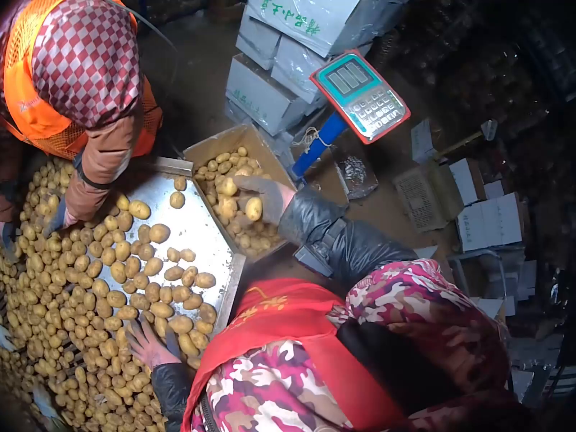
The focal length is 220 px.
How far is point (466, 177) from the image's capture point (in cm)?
143.4

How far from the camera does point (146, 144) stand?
1.484 feet

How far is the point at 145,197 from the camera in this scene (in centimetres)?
50.2

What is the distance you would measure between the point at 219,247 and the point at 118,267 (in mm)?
275

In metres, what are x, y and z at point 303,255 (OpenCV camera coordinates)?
(0.025, 0.064, 0.359)

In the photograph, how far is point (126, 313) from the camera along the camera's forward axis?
1.279 ft

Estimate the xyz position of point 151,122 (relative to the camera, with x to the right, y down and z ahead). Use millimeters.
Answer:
(-333, -232, 436)

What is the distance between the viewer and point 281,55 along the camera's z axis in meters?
0.755

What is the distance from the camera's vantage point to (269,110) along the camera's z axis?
100.3 cm

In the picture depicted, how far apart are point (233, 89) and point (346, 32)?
699mm

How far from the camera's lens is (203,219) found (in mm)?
542

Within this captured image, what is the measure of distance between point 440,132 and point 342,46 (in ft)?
6.508

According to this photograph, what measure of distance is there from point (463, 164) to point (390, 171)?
2.507 ft

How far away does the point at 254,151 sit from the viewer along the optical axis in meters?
0.806

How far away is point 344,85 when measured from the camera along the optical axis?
0.478 metres

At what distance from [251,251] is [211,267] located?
0.820ft

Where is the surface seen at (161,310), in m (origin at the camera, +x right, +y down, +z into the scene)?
(-0.293, 0.219, 0.422)
